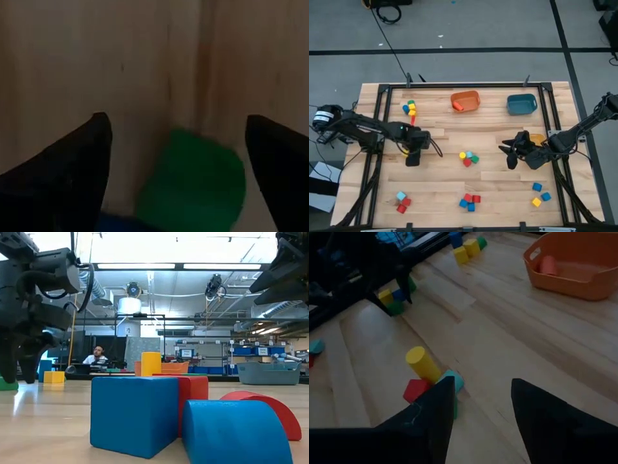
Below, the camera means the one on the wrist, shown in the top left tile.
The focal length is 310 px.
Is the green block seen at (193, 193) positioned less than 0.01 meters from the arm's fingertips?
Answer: no
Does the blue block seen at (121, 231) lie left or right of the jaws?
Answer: left
